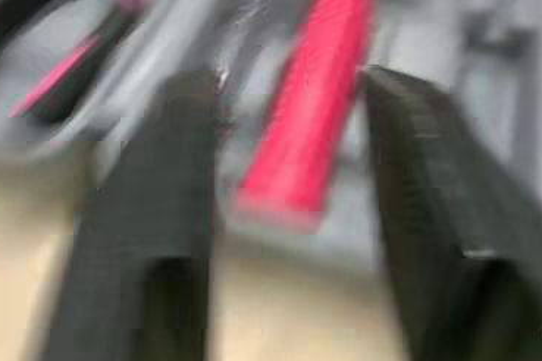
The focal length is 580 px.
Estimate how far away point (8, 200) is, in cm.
17.7
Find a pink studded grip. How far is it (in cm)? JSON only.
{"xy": [285, 182], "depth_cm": 16.0}
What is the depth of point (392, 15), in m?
0.218
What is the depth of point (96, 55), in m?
0.198
